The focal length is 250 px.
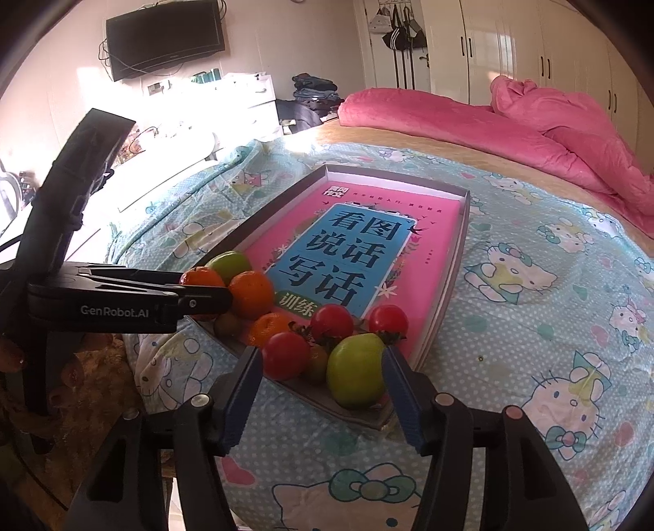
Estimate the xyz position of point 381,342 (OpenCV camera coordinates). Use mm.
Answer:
(36, 35, 152)

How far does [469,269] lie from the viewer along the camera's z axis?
22.6 cm

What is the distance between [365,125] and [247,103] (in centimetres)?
89.9

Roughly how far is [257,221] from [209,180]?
0.321 meters

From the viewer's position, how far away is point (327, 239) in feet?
0.903

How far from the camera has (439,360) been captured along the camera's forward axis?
6.71 inches

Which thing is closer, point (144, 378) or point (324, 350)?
point (324, 350)

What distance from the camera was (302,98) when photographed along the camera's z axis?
68.15 inches

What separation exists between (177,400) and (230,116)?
1.459m

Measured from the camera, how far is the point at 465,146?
54.3 centimetres

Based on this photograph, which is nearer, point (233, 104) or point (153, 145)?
point (153, 145)

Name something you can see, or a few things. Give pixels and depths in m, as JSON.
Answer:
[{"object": "green fruit", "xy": [356, 370], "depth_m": 0.132}, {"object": "tomato", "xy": [285, 355], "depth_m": 0.136}]

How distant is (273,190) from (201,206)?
5.17 inches

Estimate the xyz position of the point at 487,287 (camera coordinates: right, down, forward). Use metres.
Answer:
(0.159, 0.001, 0.208)

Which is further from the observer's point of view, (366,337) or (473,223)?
(473,223)

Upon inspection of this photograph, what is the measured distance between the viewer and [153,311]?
10.3cm

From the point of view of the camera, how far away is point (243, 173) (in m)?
0.434

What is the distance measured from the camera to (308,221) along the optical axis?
307mm
